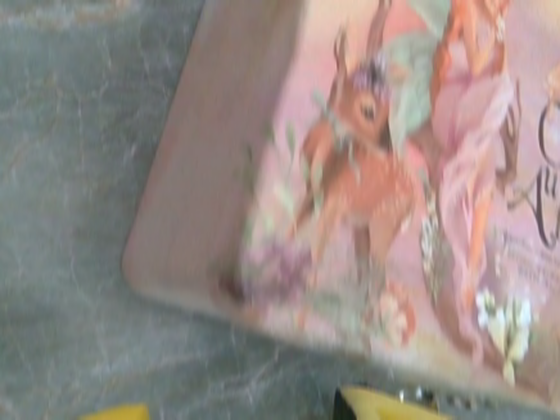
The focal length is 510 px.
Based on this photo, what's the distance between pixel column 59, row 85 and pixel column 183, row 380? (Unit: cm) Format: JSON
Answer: {"value_cm": 12.5}
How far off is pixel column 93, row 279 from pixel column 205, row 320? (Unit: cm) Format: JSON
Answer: {"value_cm": 5.1}
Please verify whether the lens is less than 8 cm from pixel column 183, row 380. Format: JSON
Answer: {"value": false}
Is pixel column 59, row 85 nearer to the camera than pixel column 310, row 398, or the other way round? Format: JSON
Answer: {"value": "pixel column 59, row 85"}
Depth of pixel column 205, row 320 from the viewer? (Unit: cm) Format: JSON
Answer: {"value_cm": 20.8}
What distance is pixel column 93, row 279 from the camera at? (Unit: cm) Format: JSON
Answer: {"value_cm": 18.2}
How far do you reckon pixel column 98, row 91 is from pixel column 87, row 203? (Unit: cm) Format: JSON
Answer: {"value_cm": 4.3}
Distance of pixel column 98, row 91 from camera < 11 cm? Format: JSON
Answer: {"value": false}
